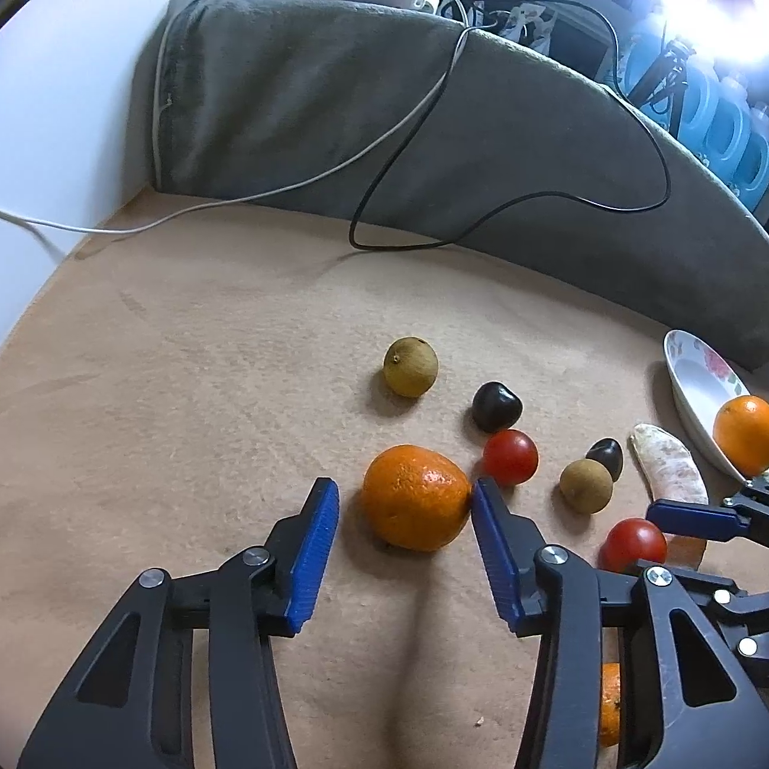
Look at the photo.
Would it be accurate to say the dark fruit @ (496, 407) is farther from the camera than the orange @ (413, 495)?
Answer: Yes
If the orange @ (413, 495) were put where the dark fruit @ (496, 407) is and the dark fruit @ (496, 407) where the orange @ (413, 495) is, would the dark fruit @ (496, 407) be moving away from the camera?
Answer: No
